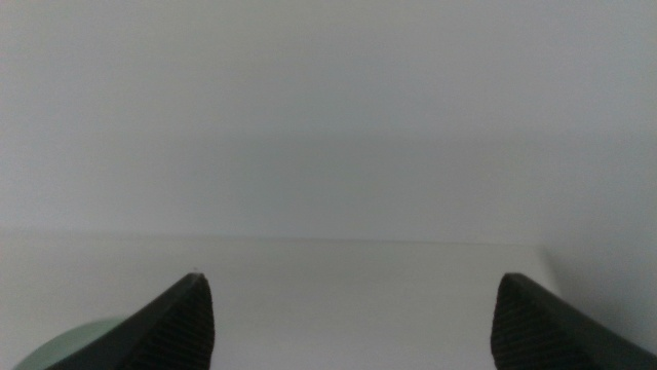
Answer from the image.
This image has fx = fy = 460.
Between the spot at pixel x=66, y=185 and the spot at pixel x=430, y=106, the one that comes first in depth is the spot at pixel x=430, y=106.
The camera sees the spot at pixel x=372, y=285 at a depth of 632 mm.
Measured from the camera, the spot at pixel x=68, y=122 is 652 mm away.
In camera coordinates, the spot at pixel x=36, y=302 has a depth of 606 mm.
